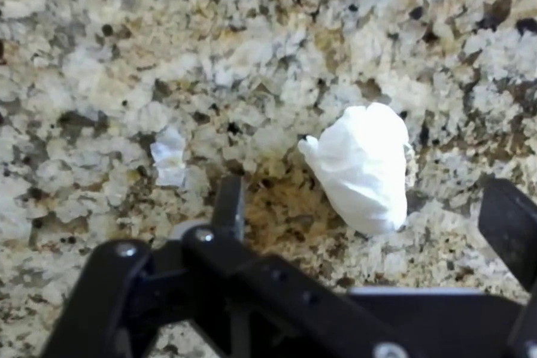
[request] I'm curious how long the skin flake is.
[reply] approx. 2.8 cm
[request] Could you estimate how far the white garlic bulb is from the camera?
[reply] approx. 16.8 cm
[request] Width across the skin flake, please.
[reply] approx. 1.4 cm
